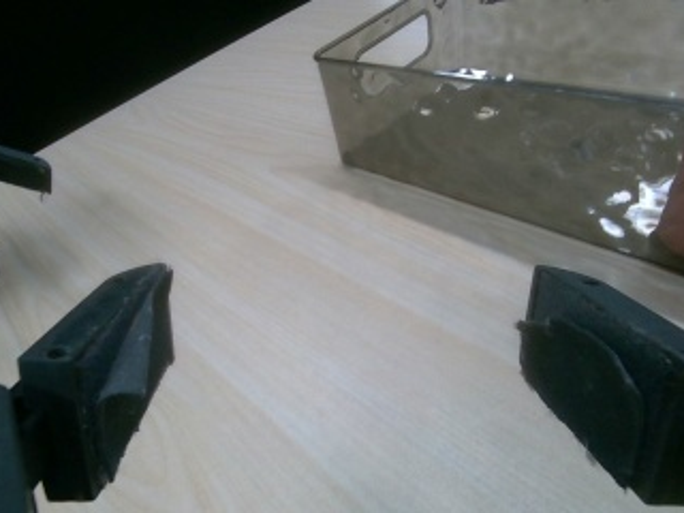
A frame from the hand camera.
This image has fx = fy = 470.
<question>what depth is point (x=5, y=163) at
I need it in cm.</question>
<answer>In this image, the depth of point (x=5, y=163) is roughly 28.3 cm.</answer>
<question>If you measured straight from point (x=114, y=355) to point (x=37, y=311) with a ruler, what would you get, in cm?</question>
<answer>Measured in 3D, the distance from point (x=114, y=355) to point (x=37, y=311) is 26.2 cm.</answer>
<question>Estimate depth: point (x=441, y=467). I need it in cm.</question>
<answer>From where the picture was taken, point (x=441, y=467) is about 17.4 cm away.</answer>
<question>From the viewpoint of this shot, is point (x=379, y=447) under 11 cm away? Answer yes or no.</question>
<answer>no</answer>
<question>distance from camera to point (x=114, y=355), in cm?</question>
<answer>In camera coordinates, point (x=114, y=355) has a depth of 7.1 cm.</answer>
